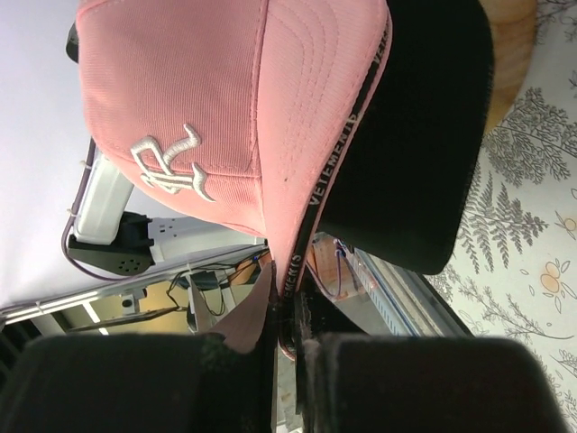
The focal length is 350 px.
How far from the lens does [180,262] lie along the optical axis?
1022mm

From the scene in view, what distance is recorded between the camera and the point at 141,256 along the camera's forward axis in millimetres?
563

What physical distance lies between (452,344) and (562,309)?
0.231m

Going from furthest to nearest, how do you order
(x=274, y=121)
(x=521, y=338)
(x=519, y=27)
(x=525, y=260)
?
(x=521, y=338)
(x=525, y=260)
(x=519, y=27)
(x=274, y=121)

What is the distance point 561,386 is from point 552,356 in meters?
0.020

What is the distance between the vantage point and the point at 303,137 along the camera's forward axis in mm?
112

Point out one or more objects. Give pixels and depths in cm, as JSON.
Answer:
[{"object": "pink cap", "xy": [180, 90], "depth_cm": 16.6}]

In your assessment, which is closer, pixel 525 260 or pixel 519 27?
pixel 519 27

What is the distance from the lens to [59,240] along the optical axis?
3.063ft

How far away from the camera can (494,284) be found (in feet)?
0.871

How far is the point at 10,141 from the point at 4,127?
3.1 centimetres

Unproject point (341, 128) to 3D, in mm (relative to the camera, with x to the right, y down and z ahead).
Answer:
(14, -25, 98)

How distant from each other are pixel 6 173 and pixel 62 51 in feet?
1.065

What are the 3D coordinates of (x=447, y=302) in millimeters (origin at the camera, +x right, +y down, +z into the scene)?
(155, 81, 348)

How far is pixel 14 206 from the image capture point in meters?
0.863

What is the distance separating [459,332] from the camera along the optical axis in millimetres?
353

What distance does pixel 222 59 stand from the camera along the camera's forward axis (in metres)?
0.159

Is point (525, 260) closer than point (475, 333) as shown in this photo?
Yes
